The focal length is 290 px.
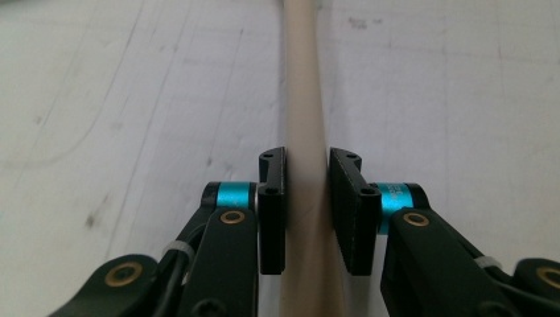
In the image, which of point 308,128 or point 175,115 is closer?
point 308,128

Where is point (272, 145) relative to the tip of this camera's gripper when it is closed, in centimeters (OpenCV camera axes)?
(-1.3, -1.3, 0.8)

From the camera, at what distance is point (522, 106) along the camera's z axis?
0.395 feet

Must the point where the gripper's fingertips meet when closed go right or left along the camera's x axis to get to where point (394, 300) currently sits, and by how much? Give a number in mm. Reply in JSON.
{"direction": "right", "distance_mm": 17}

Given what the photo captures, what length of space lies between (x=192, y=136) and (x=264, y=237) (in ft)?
0.225

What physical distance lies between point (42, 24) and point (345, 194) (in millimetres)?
180

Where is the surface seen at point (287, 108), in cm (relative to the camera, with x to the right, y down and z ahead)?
(0.3, -1.9, 11.2)

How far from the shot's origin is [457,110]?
0.122m

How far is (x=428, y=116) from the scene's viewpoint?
0.121 m

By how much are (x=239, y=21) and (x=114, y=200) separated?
0.102m

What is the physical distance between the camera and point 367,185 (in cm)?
7.6

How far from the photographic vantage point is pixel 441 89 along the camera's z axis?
0.411ft

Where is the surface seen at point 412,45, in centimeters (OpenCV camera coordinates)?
(6.2, -5.3, 13.3)

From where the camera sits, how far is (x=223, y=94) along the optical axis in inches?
5.14

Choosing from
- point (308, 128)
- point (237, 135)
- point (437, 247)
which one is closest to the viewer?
point (437, 247)

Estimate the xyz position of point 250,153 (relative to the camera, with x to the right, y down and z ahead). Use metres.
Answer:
(-0.013, -0.002, 0.121)

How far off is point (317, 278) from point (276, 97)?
0.257 feet

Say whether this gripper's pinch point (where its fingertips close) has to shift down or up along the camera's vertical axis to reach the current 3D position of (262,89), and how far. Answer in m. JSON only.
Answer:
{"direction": "up", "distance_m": 0.039}

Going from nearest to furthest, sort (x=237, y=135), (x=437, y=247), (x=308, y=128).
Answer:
(x=437, y=247)
(x=308, y=128)
(x=237, y=135)

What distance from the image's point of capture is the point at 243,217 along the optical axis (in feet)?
0.218

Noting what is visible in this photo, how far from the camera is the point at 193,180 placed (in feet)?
0.389

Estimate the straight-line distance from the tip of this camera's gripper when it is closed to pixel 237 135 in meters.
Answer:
0.035

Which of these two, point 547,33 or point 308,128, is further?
point 547,33

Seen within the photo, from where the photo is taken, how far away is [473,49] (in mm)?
131

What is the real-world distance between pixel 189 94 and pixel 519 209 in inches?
5.63
